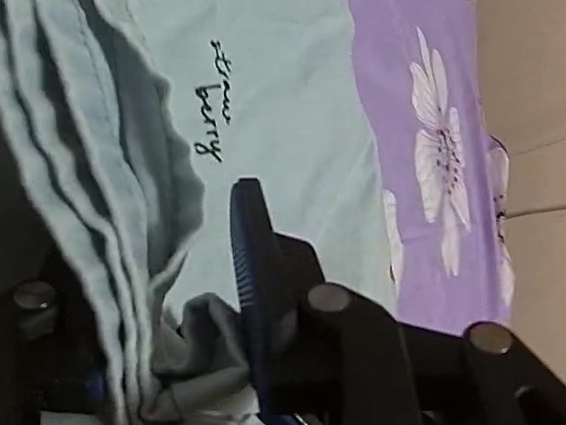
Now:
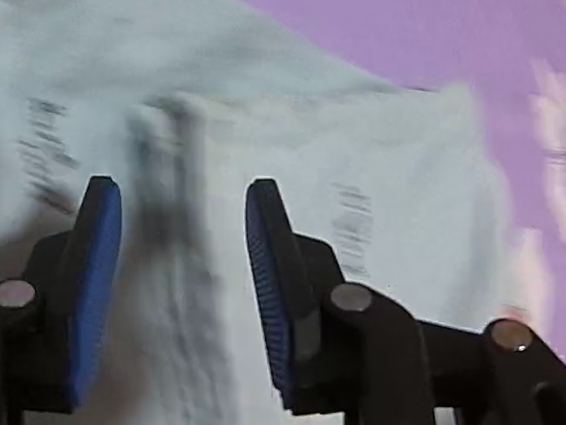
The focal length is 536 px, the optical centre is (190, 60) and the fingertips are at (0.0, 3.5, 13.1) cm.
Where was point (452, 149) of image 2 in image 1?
[328, 55]
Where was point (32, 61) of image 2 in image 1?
out of view
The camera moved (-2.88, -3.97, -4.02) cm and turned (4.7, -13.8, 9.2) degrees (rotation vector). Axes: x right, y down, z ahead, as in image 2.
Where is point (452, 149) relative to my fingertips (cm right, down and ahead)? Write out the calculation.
Match in image 1: (328, 55)
Lens distortion: too large to triangulate
Depth ≈ 25.1 cm
Right of the camera ≈ 13.5 cm
Down from the camera ≈ 4.6 cm
From the fingertips = (right, down, depth) - fingertips = (13.5, 4.6, 25.1) - (0.0, 3.5, 13.1) = (13.5, 1.1, 12.0) cm
Between the fingers? no
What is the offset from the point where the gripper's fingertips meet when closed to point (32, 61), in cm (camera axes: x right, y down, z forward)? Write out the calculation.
Match in image 1: out of view, so can't triangulate
Depth ≈ 13.7 cm
Right of the camera ≈ -4.2 cm
Down from the camera ≈ 0.0 cm
From the fingertips = (right, down, depth) - fingertips = (-4.2, 0.0, 13.7) - (0.0, 3.5, 13.1) = (-4.2, -3.5, 0.6) cm
Between the fingers? no
